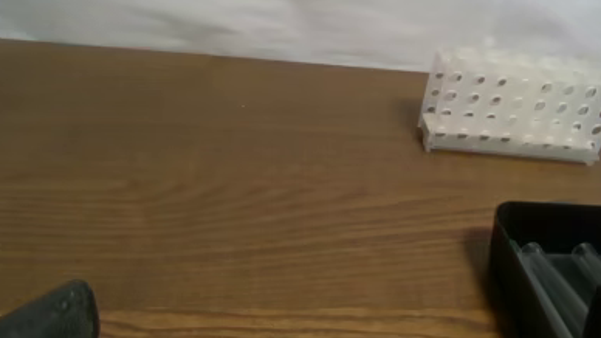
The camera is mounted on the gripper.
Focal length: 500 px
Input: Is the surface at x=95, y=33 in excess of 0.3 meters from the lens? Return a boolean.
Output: True
